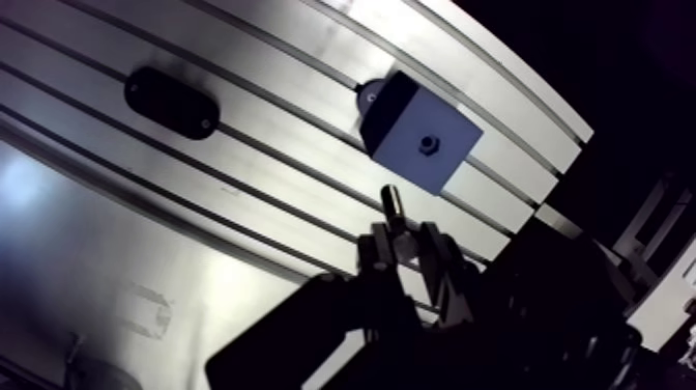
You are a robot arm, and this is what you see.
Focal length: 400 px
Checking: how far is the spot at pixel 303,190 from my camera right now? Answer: approx. 0.422 meters
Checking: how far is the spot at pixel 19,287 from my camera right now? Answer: approx. 0.445 meters
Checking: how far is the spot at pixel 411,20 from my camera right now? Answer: approx. 0.342 meters
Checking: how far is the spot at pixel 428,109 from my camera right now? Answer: approx. 0.315 meters
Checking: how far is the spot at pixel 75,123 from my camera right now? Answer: approx. 0.360 meters
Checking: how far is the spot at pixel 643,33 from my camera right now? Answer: approx. 1.119 meters
